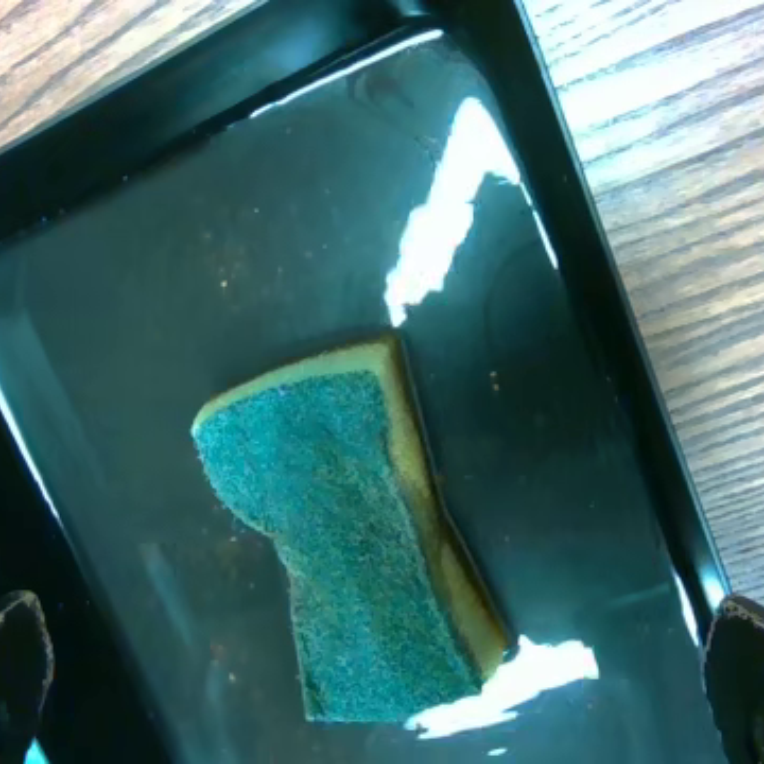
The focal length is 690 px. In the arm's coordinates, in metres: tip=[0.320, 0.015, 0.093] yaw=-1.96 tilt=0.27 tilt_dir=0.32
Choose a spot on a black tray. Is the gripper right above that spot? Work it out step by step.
Black tray: pixel (283, 202)
Going straight down, the gripper lands at: (439, 429)
Gap right in the picture: about -0.044 m
Gap up in the picture: about 0.061 m
Picture right, in the arm's axes = (cos(yaw), sin(yaw)) = (cos(-1.96), sin(-1.96)) = (-0.379, -0.925)
Picture up, in the arm's axes = (-sin(yaw), cos(yaw)) = (0.925, -0.379)
Move = gap right * picture right + gap up * picture up = -0.044 * (-0.379, -0.925) + 0.061 * (0.925, -0.379) = (0.073, 0.018) m
New position = tip + move = (0.320, 0.015) + (0.073, 0.018) = (0.393, 0.033) m
Length of the move = sqrt(0.073^2 + 0.018^2) = 0.075 m
Lined up (within 0.02 m)? 0.075 >= 0.02, so no
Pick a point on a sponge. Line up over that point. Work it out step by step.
Sponge: pixel (306, 438)
Going straight down, the gripper lands at: (439, 429)
Gap right in the picture: about -0.030 m
Gap up in the picture: about 0.004 m
Picture right, in the arm's axes = (cos(yaw), sin(yaw)) = (cos(-1.96), sin(-1.96)) = (-0.379, -0.925)
Picture up, in the arm's axes = (-sin(yaw), cos(yaw)) = (0.925, -0.379)
Move = gap right * picture right + gap up * picture up = -0.030 * (-0.379, -0.925) + 0.004 * (0.925, -0.379) = (0.015, 0.026) m
New position = tip + move = (0.320, 0.015) + (0.015, 0.026) = (0.335, 0.041) m
Length of the move = sqrt(0.015^2 + 0.026^2) = 0.030 m
Lined up to begin with (within 0.02 m)? 0.030 >= 0.02, so no
